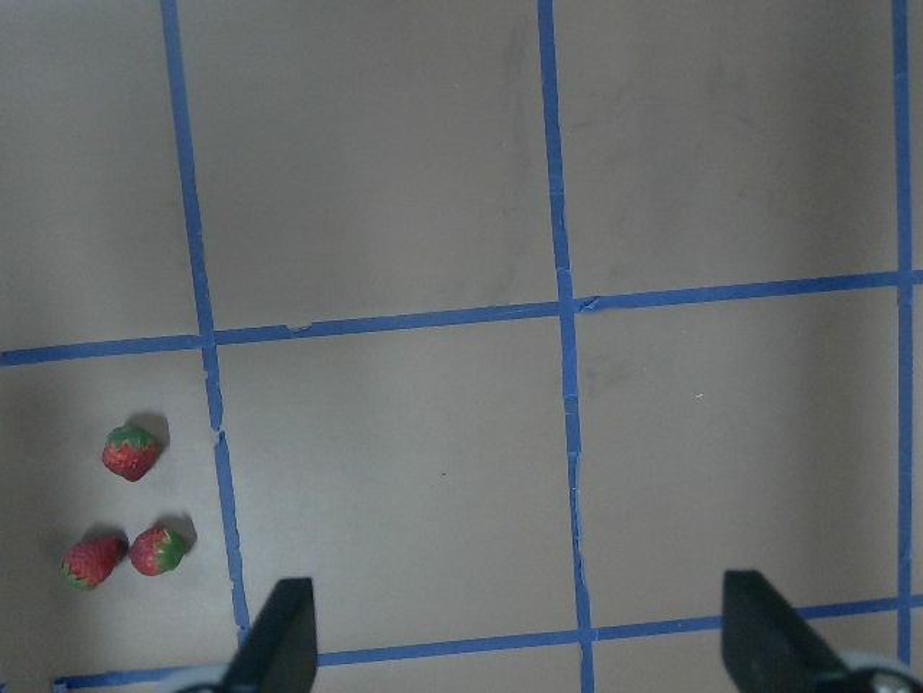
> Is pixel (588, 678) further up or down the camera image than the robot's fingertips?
In the camera image, pixel (588, 678) appears further down.
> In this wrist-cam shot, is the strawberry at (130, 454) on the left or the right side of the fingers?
The answer is left.
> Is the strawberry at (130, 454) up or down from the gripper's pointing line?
It's down in the gripper's frame.
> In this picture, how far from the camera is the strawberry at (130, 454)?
The depth is 43.0 centimeters.
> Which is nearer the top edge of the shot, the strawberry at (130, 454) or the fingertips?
The strawberry at (130, 454) is nearer the top of the shot than the fingertips.
